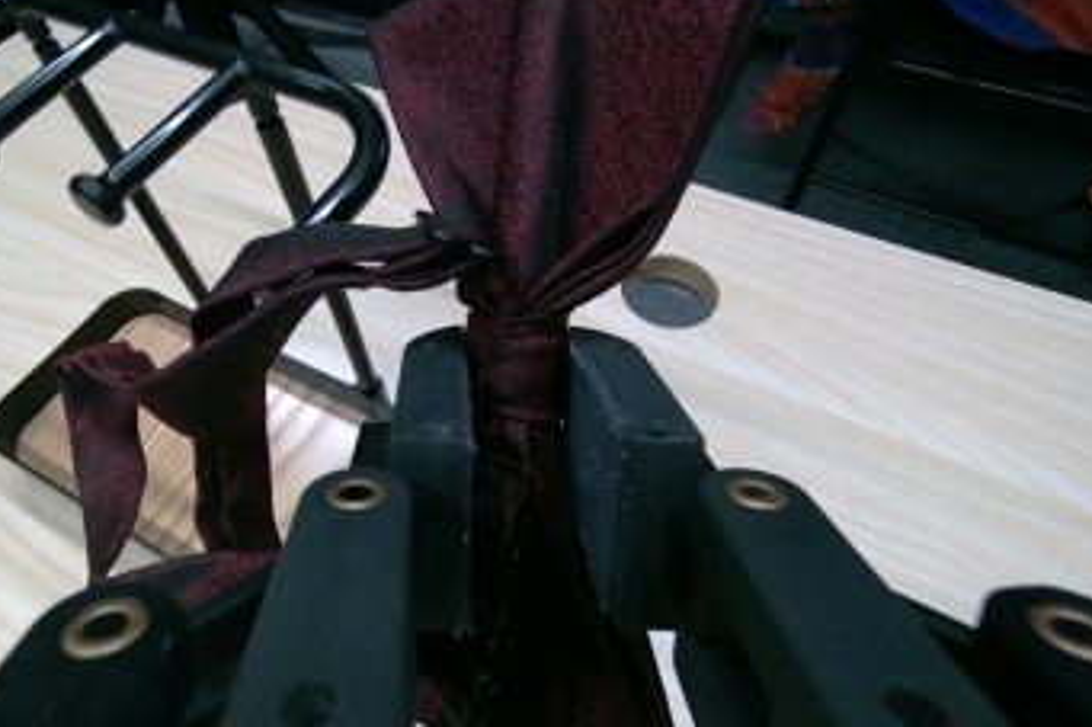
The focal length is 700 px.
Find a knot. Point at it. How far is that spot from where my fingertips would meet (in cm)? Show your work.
Where the fingertips would meet: pixel (508, 395), depth ≈ 11.2 cm
Knot: pixel (517, 344), depth ≈ 9.5 cm
Ahead = object depth - fingertip depth = 9.5 - 11.2 = -1.7 cm
Right of the fingertips ≈ 0.0 cm
Down from the fingertips ≈ -0.8 cm
Total distance = sqrt(ahead^2 + right^2 + down^2) = sqrt((-1.7)^2 + 0.0^2 + (-0.8)^2) = 1.9 cm
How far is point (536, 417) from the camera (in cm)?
9.5
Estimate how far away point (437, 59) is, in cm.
9.7
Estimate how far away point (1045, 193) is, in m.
1.203
